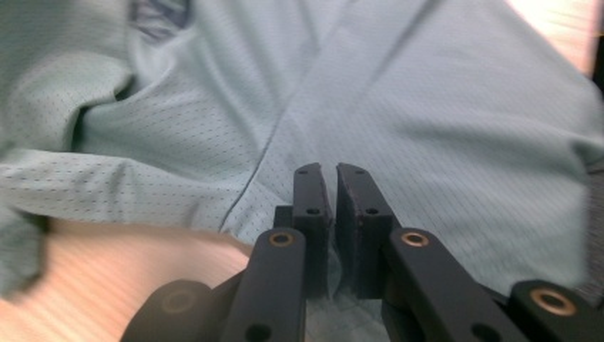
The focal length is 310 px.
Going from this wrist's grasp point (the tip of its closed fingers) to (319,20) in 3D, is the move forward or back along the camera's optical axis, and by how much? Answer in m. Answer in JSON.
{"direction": "forward", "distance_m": 0.041}

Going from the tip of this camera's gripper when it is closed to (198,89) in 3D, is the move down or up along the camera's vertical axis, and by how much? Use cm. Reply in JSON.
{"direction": "up", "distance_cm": 3.9}

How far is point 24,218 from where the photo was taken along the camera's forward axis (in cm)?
9.8

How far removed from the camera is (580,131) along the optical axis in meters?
0.115

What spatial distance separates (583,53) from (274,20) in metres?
0.154

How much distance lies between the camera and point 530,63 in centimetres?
13.9

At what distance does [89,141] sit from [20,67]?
34 millimetres

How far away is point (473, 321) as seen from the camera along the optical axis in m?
0.042

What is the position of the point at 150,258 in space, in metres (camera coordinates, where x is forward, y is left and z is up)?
(0.108, 0.053, -0.031)

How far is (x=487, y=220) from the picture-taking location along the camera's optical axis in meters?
0.095

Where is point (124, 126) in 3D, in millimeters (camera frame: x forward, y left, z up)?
(108, 62, 16)

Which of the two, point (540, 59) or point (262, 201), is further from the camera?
point (540, 59)

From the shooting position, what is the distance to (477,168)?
107 millimetres

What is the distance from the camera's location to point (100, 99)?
0.361 feet

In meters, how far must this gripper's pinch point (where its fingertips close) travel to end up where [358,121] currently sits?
0.029

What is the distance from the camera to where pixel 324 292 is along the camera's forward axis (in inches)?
3.11

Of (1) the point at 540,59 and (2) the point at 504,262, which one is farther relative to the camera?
(1) the point at 540,59

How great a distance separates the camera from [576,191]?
0.336 ft

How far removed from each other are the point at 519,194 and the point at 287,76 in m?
0.097

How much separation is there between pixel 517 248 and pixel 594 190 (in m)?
0.039

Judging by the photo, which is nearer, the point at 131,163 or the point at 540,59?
the point at 131,163

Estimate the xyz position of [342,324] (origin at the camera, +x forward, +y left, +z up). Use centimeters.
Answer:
(8.4, -1.1, -4.2)

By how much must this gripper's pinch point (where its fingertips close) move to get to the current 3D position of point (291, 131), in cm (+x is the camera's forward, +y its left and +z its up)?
(0.1, 1.3, 2.1)

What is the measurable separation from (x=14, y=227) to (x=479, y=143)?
0.517 feet

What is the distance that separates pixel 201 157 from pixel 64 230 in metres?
0.059
